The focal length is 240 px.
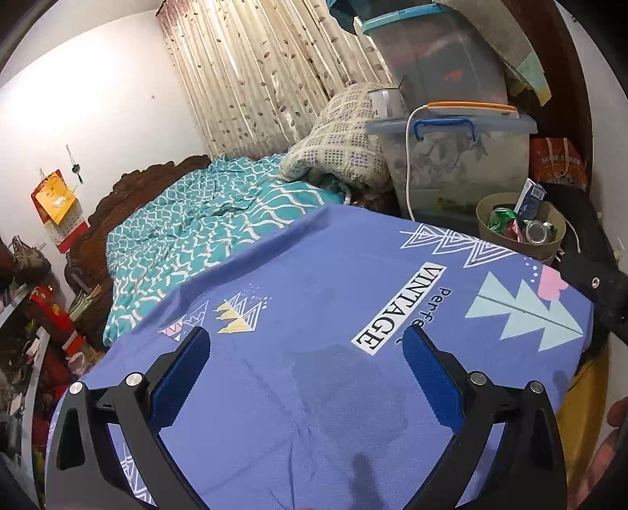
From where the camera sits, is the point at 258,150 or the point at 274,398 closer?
the point at 274,398

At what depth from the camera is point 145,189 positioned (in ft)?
5.719

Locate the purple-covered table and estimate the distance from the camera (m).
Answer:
(321, 282), 0.401 m

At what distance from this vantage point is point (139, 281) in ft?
2.552

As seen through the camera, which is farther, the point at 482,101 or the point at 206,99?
the point at 206,99

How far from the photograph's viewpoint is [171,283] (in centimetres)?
66.8

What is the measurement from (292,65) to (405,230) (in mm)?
1377

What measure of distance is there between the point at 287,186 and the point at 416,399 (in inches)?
32.17

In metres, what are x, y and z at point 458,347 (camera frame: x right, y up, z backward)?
(0.160, -0.089, -0.210)

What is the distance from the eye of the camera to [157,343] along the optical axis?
419 millimetres

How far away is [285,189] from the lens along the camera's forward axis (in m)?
0.842

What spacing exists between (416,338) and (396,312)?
0.197 meters

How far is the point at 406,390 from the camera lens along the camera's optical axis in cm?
20.0

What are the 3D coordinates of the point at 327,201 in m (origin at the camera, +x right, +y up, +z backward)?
(0.063, 0.203, -0.764)

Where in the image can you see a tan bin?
(550, 245)

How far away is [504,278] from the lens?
244mm

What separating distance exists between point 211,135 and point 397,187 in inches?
84.48

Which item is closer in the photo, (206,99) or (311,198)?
(311,198)

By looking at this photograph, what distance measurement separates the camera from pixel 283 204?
0.764m
